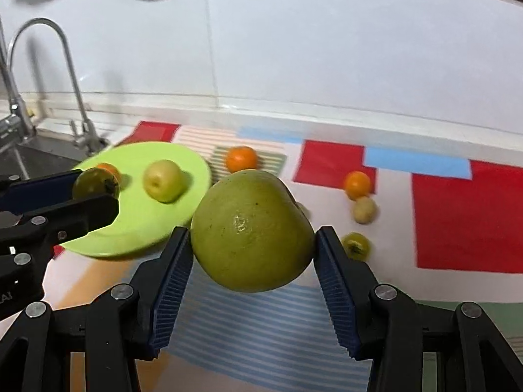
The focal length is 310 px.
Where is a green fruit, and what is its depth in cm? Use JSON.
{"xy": [252, 240], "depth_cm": 9.9}
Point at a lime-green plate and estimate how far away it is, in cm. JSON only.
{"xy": [145, 222], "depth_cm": 31.9}
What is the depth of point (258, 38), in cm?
40.7
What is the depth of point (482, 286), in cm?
21.1
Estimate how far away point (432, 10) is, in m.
0.304
